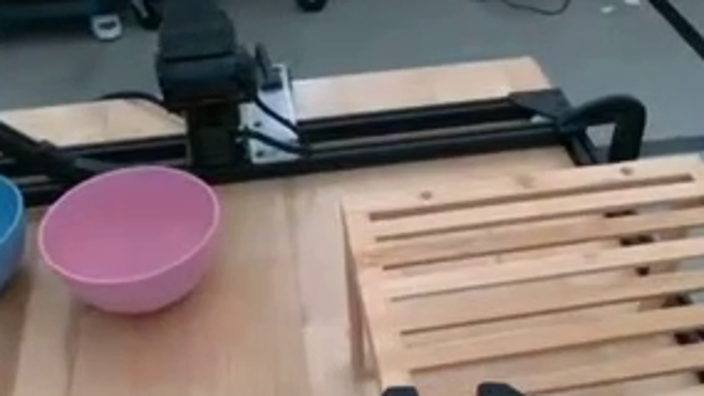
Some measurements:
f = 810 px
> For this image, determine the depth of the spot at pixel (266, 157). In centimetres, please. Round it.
84 cm.
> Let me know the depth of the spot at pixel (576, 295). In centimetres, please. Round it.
46 cm.
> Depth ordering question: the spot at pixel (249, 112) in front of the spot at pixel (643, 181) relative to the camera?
No.
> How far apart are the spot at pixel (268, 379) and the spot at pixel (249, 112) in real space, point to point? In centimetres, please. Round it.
34 cm.
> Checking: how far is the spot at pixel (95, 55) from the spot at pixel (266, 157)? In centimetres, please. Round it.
226 cm.
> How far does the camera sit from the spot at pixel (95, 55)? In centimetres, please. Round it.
290 cm.
